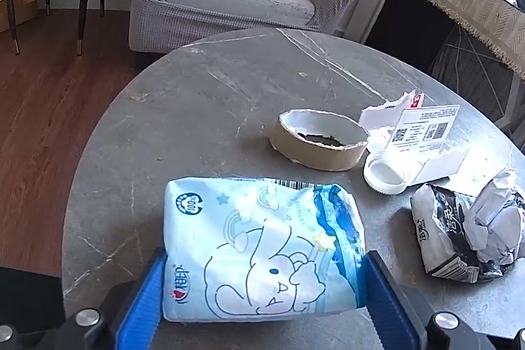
**Question:** To pick up the light-blue tissue pack at pixel (x=252, y=248), how wide is it across? Tell me briefly.
**Answer:** Probably around 7.2 cm.

**Question:** How far does the camera sit from the light-blue tissue pack at pixel (x=252, y=248)? Tell me briefly.
**Answer:** Depth: 11.1 cm.

